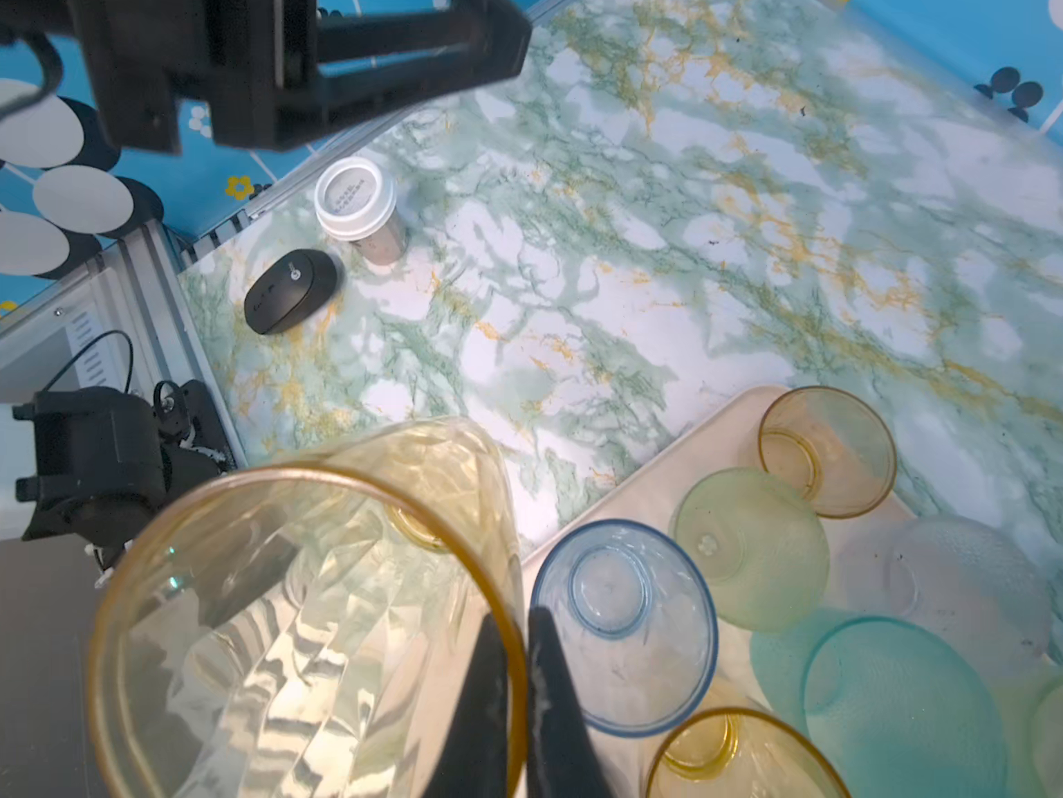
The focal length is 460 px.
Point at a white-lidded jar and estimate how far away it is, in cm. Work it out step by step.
Pixel: (353, 190)
Opposite edges: (319, 221), (395, 205)
Span in the image = sqrt((395 - 319)^2 + (221 - 205)^2) = 78 px
Actual span ≈ 6.5 cm
Depth = focal length * actual span / span in the image = 460 * 6.5 / 78 = 38.3 cm
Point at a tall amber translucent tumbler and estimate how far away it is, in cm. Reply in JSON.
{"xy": [256, 684], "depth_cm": 12.1}
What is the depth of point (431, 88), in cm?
13.6
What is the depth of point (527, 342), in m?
0.416
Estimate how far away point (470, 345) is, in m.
0.424
